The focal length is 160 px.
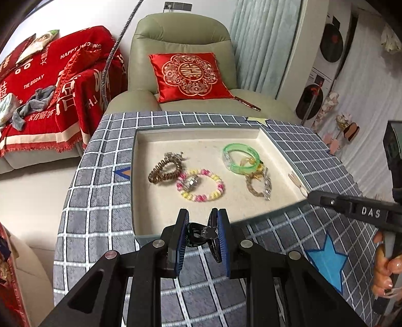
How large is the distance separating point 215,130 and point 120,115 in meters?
0.26

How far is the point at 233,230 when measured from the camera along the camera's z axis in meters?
0.09

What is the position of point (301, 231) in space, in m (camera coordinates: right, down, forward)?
(0.172, 0.113, 0.211)

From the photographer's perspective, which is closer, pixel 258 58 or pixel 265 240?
pixel 265 240

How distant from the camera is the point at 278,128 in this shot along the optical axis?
465 mm

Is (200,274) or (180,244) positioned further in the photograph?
(200,274)

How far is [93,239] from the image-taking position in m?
0.16

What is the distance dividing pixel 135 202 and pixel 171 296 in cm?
12.7

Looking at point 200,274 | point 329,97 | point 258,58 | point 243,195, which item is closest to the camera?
point 200,274

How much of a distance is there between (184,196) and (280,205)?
0.17 m

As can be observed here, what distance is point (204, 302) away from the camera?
128 mm

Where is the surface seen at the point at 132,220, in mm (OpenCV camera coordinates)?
(-77, 63, 159)

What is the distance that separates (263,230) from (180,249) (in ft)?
0.59

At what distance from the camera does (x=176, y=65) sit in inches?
29.32

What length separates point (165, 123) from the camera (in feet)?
1.25

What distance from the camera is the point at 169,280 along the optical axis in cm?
14.4

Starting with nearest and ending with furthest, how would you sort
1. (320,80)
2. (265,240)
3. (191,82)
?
(265,240), (191,82), (320,80)

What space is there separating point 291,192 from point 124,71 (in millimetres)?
1414

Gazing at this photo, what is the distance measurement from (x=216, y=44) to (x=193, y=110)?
710mm

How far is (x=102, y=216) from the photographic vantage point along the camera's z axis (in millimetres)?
187

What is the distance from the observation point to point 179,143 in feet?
1.04

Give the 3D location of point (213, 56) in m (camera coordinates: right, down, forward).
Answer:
(0.078, -0.723, 0.882)

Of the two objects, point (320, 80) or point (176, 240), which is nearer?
point (176, 240)
